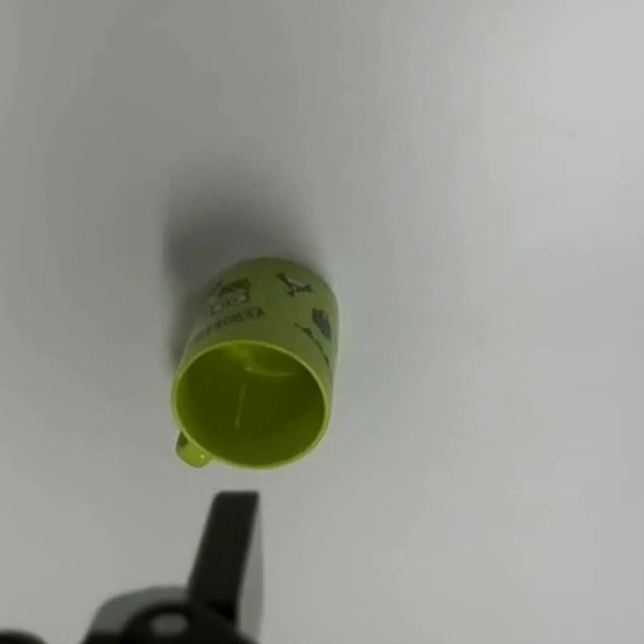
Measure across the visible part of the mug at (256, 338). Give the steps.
Actual size ≈ 11.8 cm
Opposite edges: (244, 466), (265, 258)
Apparent size = √((265 − 244)² + (466 − 258)²) = 209 px
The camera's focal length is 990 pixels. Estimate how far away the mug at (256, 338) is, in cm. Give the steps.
Depth = focal length × actual size / apparent size = 990 × 11.8 / 209 = 55.9 cm
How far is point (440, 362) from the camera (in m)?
0.606
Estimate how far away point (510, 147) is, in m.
0.521
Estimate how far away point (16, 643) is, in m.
0.111
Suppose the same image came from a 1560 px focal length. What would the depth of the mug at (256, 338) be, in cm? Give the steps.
Depth = focal length × actual size / apparent size = 1560 × 11.8 / 209 = 88.1 cm
